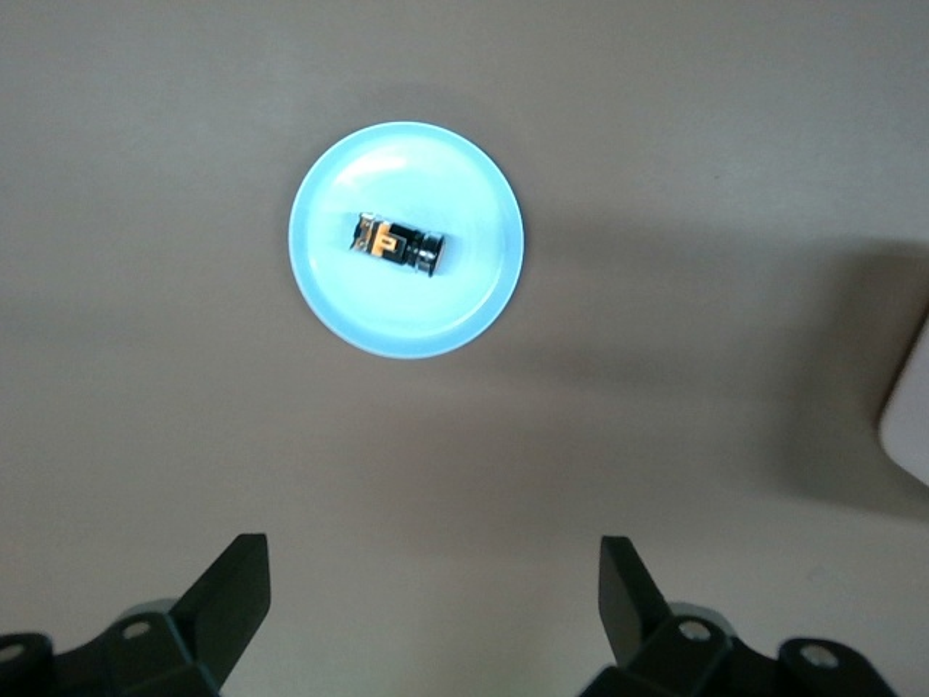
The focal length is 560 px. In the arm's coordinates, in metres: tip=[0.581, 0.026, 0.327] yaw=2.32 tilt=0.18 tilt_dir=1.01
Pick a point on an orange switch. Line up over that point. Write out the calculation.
Orange switch: pixel (397, 243)
Spot straight below the gripper: (439, 330)
Offset right in the picture ≈ -0.029 m
Offset up in the picture ≈ 0.076 m
Picture right, in the arm's axes = (cos(yaw), sin(yaw)) = (cos(2.32), sin(2.32)) = (-0.681, 0.732)
Picture up, in the arm's axes = (-sin(yaw), cos(yaw)) = (-0.732, -0.681)
Move = offset right × picture right + offset up × picture up = -0.029 × (-0.681, 0.732) + 0.076 × (-0.732, -0.681) = (-0.036, -0.073) m
Target = tip + move = (0.581, 0.026) + (-0.036, -0.073) = (0.545, -0.047) m
Length of the move = √((-0.036)² + (-0.073)²) = 0.081 m
Lined up to begin with (within 0.02 m)? 0.081 ≥ 0.02, so no
